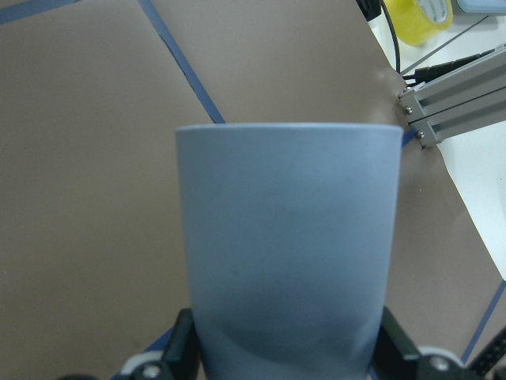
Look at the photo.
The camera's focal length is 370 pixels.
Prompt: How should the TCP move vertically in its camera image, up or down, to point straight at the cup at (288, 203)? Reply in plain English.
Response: In the wrist camera frame, the gripper points at the cup at (288, 203) by going up.

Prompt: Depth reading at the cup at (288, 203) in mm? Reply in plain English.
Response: From where the picture was taken, the cup at (288, 203) is about 99 mm away.

